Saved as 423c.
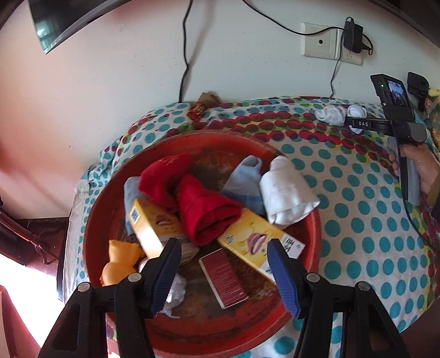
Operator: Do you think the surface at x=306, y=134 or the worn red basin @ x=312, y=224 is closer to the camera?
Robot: The worn red basin @ x=312, y=224 is closest.
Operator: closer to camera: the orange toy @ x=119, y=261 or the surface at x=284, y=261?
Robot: I'd say the surface at x=284, y=261.
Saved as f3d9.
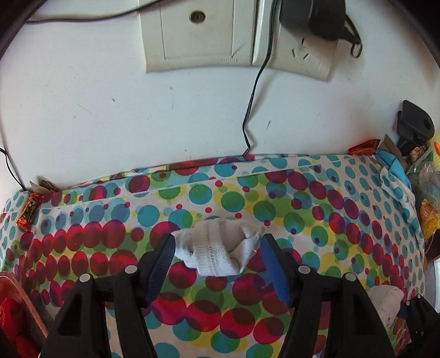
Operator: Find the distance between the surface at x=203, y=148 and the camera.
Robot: It's 187 millimetres away.
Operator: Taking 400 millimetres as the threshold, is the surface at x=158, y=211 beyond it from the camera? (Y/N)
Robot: N
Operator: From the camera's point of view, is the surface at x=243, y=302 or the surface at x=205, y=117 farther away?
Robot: The surface at x=205, y=117 sits farther back.
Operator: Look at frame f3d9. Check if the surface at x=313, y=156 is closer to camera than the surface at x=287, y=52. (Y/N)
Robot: N
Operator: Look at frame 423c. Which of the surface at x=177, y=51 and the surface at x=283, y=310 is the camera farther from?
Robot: The surface at x=177, y=51 sits farther back.
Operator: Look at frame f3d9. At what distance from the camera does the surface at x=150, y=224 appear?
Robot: Its depth is about 157 millimetres.
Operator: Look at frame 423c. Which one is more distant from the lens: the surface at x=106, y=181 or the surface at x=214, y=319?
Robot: The surface at x=106, y=181 is further.
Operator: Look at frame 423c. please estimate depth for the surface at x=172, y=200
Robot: Depth: 217 millimetres.
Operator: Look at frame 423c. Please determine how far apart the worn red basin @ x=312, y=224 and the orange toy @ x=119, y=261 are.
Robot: Roughly 232 millimetres.
